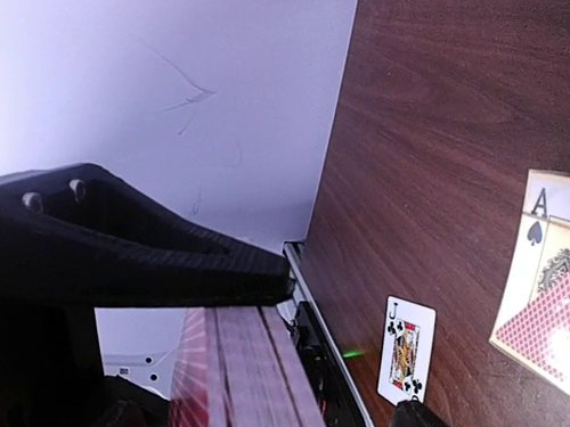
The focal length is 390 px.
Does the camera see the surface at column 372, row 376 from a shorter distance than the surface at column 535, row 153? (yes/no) no
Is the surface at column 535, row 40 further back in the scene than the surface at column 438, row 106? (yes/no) no
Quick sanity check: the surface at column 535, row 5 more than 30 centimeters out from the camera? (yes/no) no
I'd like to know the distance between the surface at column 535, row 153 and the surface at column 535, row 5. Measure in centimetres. That's roughly 8.7 centimeters.
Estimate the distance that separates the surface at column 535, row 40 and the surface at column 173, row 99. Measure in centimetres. Best guess: 39.3 centimeters.
